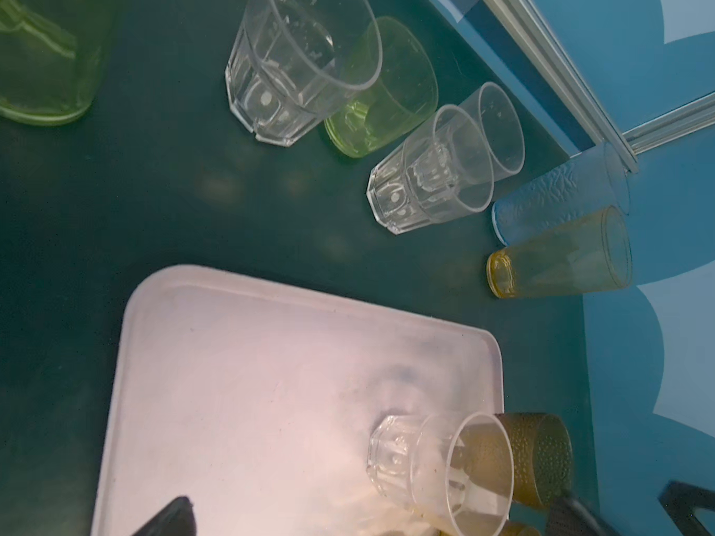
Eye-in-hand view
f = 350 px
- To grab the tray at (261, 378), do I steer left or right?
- Confirmed: left.
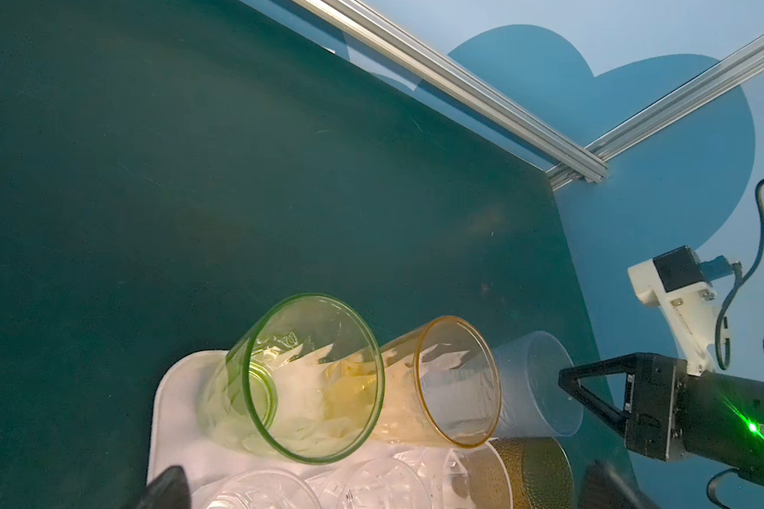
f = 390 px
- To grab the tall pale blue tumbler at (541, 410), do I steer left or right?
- Confirmed: right.
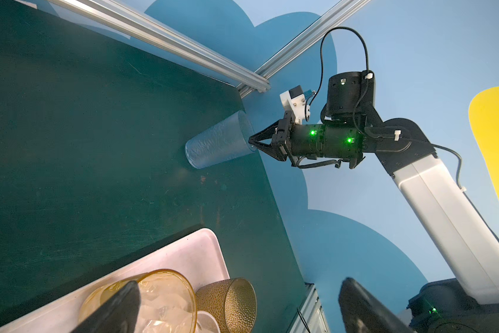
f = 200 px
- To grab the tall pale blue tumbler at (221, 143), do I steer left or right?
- Confirmed: left.
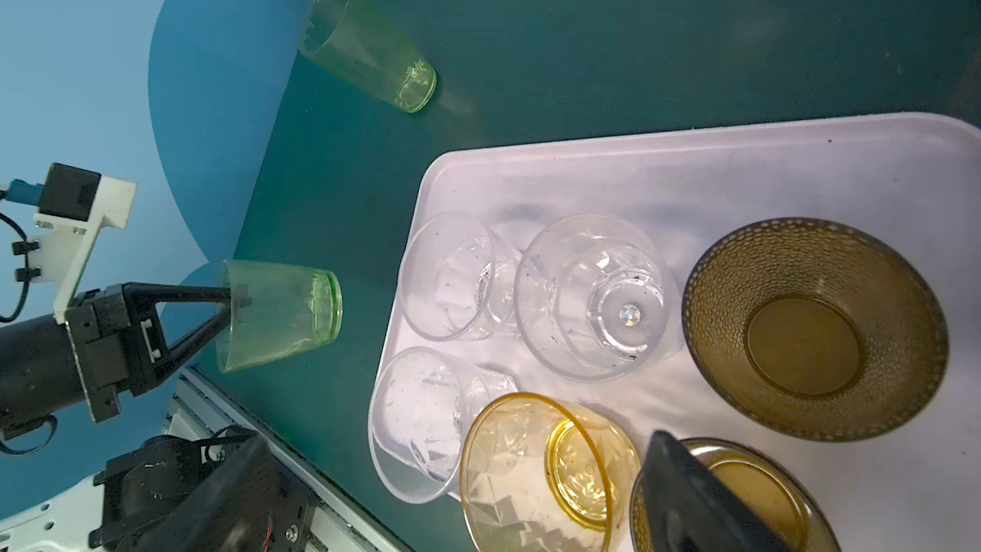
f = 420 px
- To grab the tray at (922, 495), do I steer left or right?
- Confirmed: right.
